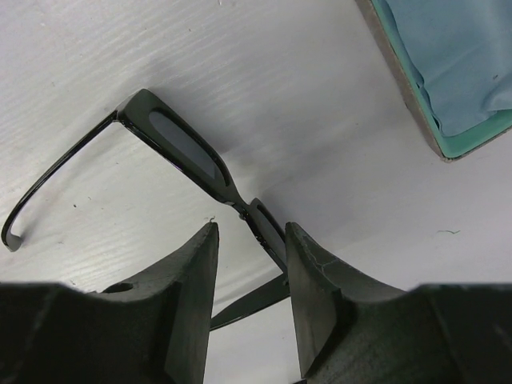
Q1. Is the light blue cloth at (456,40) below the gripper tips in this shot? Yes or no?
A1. no

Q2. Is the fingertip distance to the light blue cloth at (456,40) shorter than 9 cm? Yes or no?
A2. no

